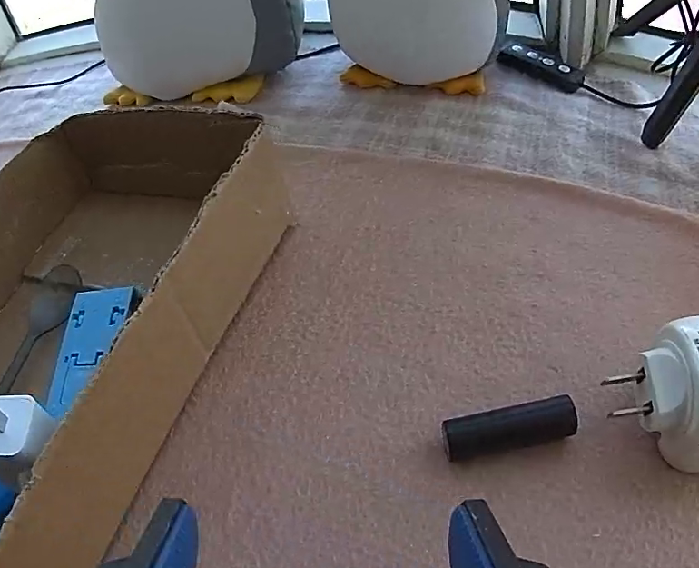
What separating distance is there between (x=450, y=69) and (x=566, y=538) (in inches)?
12.00

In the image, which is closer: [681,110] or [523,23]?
[681,110]

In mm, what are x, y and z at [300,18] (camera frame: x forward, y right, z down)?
(410, -36, -212)

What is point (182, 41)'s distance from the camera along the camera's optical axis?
0.387 meters

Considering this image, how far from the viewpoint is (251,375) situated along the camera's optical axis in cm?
24.6

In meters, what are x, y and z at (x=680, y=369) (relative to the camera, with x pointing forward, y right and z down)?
(0.170, 0.116, 0.026)

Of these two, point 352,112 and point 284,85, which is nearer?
point 352,112

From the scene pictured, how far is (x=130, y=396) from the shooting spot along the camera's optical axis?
194mm

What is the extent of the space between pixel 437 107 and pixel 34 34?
57.9cm

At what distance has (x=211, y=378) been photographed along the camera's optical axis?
24.7cm

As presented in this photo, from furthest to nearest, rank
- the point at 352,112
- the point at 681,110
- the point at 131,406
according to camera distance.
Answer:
1. the point at 352,112
2. the point at 681,110
3. the point at 131,406

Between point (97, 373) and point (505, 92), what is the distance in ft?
1.081

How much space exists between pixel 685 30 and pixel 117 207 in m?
0.391

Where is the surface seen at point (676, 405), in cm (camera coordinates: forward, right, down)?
(16.7, 11.4, 3.8)

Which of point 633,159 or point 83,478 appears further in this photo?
point 633,159

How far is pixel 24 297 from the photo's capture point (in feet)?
0.984

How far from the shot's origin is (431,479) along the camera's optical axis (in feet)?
0.668

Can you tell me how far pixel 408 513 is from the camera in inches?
7.73

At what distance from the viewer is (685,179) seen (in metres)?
0.302

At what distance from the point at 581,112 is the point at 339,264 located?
21.3cm

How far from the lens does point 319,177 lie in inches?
13.03

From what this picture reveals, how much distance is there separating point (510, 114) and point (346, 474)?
267mm

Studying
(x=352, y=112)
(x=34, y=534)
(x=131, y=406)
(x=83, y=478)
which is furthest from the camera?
(x=352, y=112)
